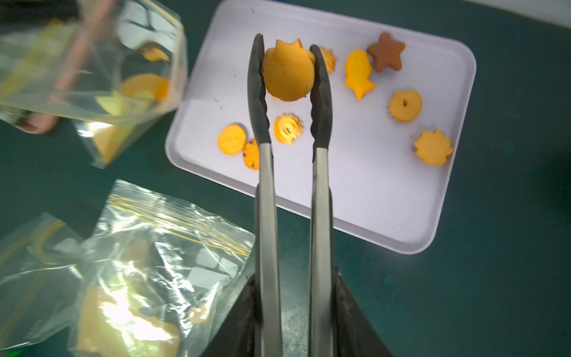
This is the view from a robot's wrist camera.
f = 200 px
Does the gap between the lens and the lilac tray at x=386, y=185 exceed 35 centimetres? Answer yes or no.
no

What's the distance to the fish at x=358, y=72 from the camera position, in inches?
10.7 inches.

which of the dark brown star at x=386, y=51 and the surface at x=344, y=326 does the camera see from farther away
Looks like the dark brown star at x=386, y=51.

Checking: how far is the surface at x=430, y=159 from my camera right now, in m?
0.247 metres.

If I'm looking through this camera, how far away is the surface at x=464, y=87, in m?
About 0.264 metres from the camera.

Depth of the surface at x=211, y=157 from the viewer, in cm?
Looks like 29.6 centimetres.

